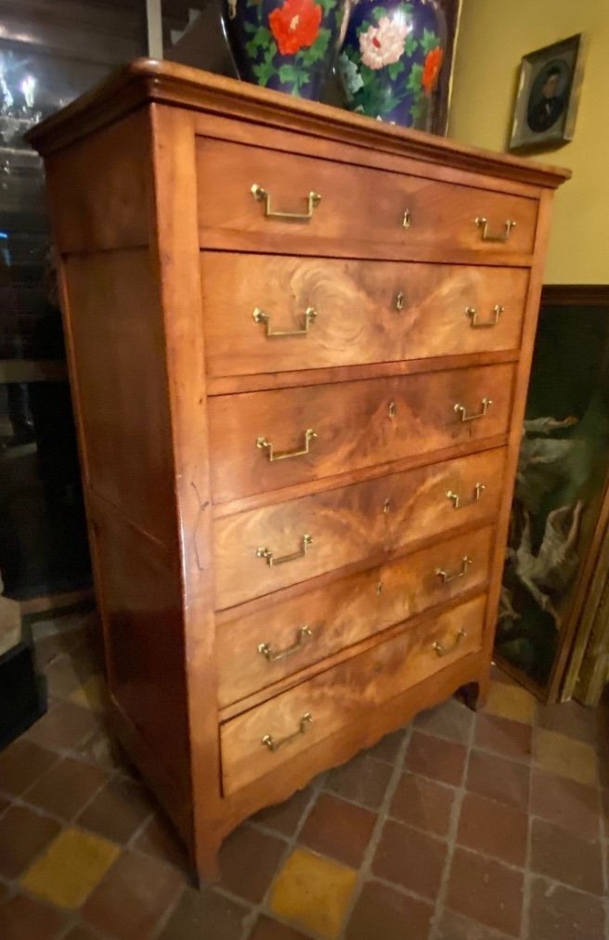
The length of the wooden chest of drawers at (285, 422) is what?
1.40 m
If I drew a straight line from the wooden chest of drawers at (285, 422) to the bottom drawer at (344, 693), how long would it be?
0.64 m
